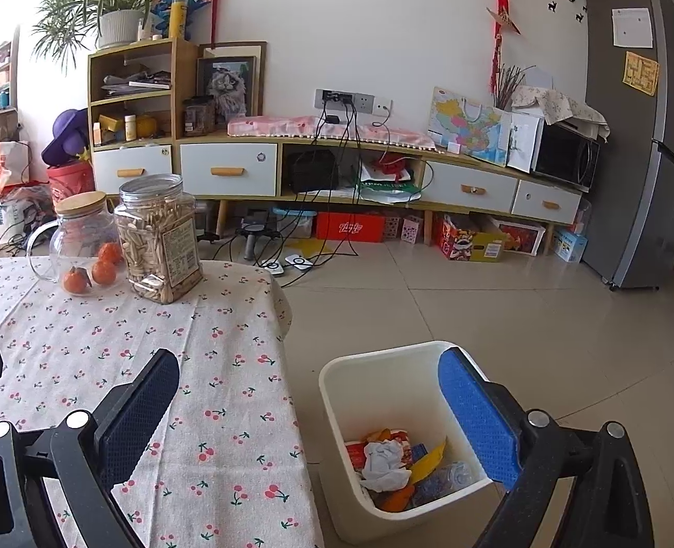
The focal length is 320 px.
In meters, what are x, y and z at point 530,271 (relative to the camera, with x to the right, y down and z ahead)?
(0.896, -0.005, 1.288)

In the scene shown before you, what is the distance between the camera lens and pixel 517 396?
0.68 m

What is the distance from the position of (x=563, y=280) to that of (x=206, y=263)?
1.51m

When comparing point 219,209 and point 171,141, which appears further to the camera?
point 219,209

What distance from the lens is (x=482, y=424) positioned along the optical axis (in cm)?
7.9

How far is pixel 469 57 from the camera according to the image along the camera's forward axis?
1161 millimetres

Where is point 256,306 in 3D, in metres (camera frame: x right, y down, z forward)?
(-0.103, 0.043, 0.404)

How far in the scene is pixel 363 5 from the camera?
3.359ft

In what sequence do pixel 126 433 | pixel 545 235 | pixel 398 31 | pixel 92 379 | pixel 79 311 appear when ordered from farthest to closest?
pixel 545 235
pixel 398 31
pixel 79 311
pixel 92 379
pixel 126 433

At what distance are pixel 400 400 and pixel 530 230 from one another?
1325 millimetres

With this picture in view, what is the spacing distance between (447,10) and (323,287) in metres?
1.38

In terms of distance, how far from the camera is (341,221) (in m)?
1.28

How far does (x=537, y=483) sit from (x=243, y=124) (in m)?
1.23

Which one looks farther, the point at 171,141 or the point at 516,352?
the point at 171,141

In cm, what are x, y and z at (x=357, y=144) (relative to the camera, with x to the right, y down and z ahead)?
(7.9, -46.3, 108.8)

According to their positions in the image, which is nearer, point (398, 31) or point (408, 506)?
point (408, 506)

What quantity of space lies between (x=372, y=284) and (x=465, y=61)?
1144mm

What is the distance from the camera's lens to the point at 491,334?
2.918ft

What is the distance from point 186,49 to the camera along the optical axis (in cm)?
89.3

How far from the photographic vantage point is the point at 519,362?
2.573ft

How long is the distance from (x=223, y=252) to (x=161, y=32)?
950mm

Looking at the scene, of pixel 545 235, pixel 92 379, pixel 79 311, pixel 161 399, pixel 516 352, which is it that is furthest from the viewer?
pixel 545 235

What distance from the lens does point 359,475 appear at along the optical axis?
413 mm
